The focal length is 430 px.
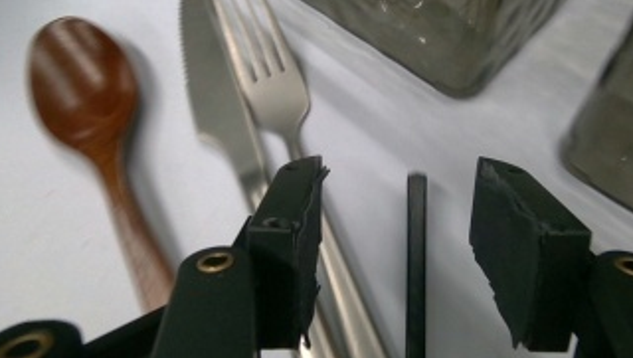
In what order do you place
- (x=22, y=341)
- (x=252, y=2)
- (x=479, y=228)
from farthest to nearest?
(x=252, y=2), (x=479, y=228), (x=22, y=341)

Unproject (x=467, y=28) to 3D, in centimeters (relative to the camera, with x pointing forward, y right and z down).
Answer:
(12.3, 4.5, -4.5)

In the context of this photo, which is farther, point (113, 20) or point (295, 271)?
point (113, 20)

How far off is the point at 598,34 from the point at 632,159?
70mm

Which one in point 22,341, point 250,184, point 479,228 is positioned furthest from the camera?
point 250,184

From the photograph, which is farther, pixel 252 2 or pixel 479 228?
pixel 252 2

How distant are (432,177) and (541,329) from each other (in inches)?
3.22

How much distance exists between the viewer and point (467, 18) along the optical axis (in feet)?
0.393

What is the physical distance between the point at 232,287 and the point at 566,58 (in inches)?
5.88

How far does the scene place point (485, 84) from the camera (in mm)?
151

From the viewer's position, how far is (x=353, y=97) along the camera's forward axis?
0.162 meters

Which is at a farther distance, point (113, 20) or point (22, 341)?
point (113, 20)

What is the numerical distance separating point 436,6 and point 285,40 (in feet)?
0.245

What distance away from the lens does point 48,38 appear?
7.01 inches

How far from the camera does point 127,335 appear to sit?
6.7cm

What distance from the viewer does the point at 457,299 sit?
0.408 feet

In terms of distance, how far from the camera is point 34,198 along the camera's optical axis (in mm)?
173

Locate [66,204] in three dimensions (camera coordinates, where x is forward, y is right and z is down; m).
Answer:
(0.169, -0.093, 0.009)

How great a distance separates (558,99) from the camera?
5.69 inches

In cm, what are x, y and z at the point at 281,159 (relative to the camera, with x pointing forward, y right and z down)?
(15.8, -1.2, -0.7)

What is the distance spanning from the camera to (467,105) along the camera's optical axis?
0.493 feet

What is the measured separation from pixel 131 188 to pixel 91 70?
5.1 cm

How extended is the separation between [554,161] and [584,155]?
0.012m
